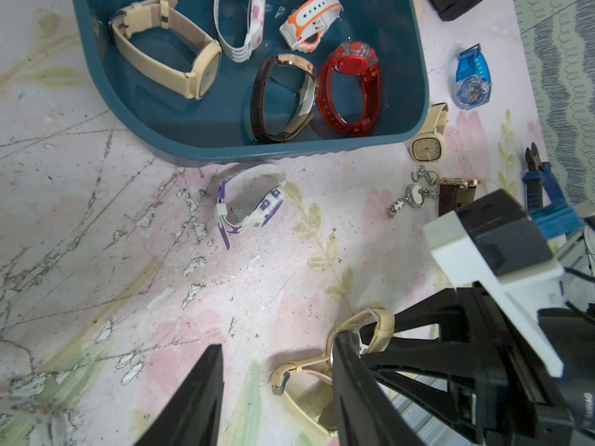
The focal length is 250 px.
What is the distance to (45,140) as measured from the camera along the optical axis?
140 mm

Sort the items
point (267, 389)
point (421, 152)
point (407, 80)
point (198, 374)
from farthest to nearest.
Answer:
point (421, 152) > point (407, 80) > point (267, 389) > point (198, 374)

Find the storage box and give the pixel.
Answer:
[274, 154]

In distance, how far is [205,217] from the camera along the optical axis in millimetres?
186

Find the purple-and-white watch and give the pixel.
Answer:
(251, 204)

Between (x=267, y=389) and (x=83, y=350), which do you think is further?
(x=267, y=389)

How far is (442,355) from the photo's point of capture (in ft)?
0.557

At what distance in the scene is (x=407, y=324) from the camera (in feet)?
0.688

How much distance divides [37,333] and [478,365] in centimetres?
25.7

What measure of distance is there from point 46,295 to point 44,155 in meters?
0.079

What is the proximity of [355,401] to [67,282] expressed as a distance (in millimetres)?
172

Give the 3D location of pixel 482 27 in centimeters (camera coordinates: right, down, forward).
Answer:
(29.2, -29.1, 41.6)

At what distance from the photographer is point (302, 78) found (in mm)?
234

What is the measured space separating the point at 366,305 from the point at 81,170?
259mm

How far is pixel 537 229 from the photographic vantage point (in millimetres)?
124

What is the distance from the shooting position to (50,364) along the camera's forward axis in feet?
0.448

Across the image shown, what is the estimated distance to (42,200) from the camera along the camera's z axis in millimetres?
138

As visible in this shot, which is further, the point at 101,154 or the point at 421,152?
the point at 421,152

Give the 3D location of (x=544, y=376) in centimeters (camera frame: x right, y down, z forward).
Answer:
(13.0, 7.6, 14.5)
